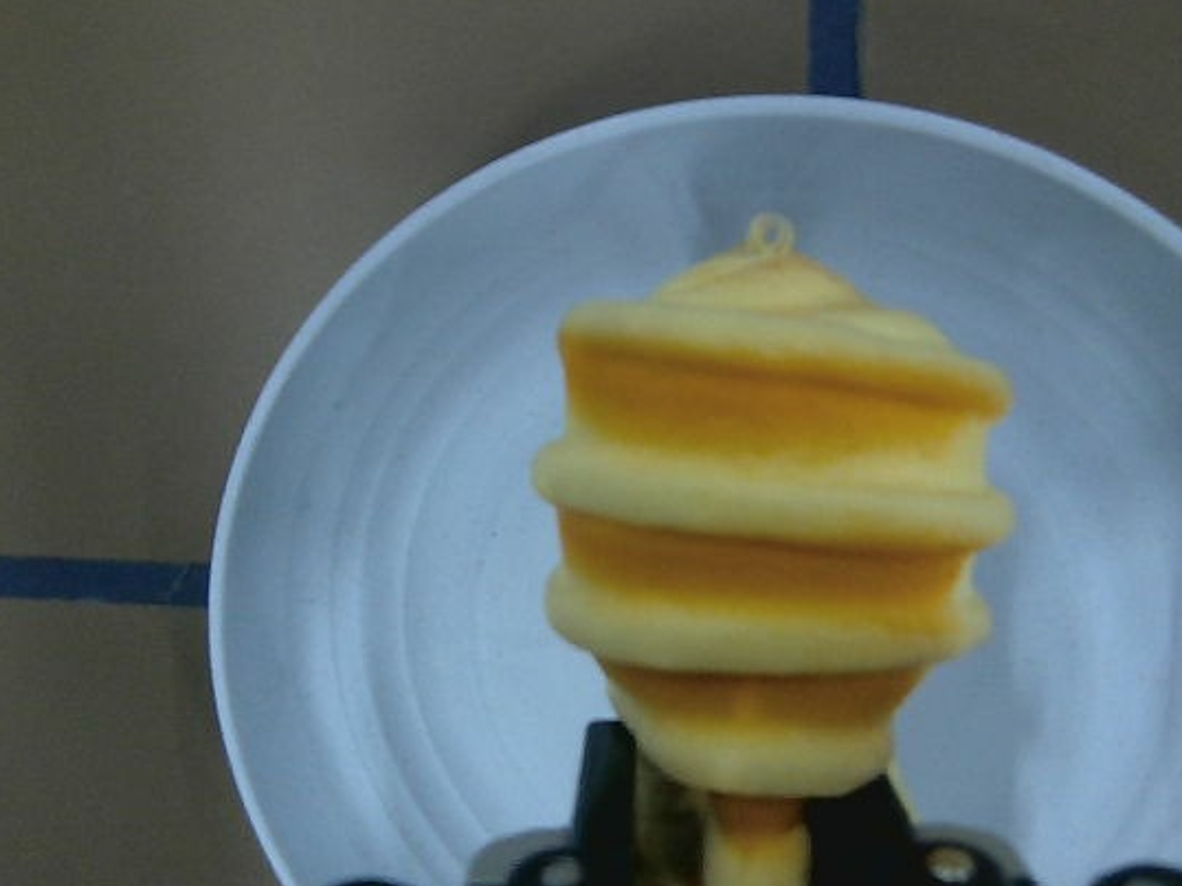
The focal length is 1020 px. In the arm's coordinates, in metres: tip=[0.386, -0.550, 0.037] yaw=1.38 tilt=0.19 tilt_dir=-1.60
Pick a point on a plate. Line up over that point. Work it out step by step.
Plate: pixel (1150, 706)
Going straight down, the gripper lands at: (723, 783)
Offset right in the picture ≈ 0.072 m
Offset up in the picture ≈ 0.000 m
Picture right, in the arm's axes = (cos(yaw), sin(yaw)) = (cos(1.38), sin(1.38)) = (0.190, 0.982)
Picture up, in the arm's axes = (-sin(yaw), cos(yaw)) = (-0.982, 0.190)
Move = offset right × picture right + offset up × picture up = 0.072 × (0.190, 0.982) + 0.000 × (-0.982, 0.190) = (0.014, 0.071) m
Target = tip + move = (0.386, -0.550) + (0.014, 0.071) = (0.400, -0.479) m
Distance to move = √(0.014² + 0.071²) = 0.072 m
Lined up to begin with (within 0.02 m)? 0.072 ≥ 0.02, so no
